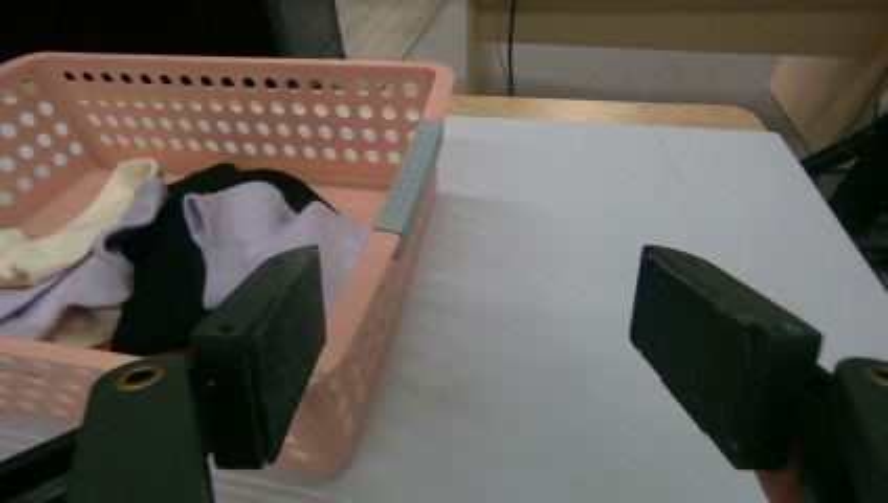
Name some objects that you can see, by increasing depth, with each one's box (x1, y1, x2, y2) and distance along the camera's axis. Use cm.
black sock: [111, 163, 323, 356], 20.3 cm
lavender sock: [0, 178, 165, 340], 21.4 cm
cream sock: [46, 306, 121, 348], 21.9 cm
lavender sock: [182, 182, 371, 312], 23.3 cm
cream sock: [0, 157, 161, 287], 23.7 cm
pink plastic basket: [0, 54, 452, 474], 29.6 cm

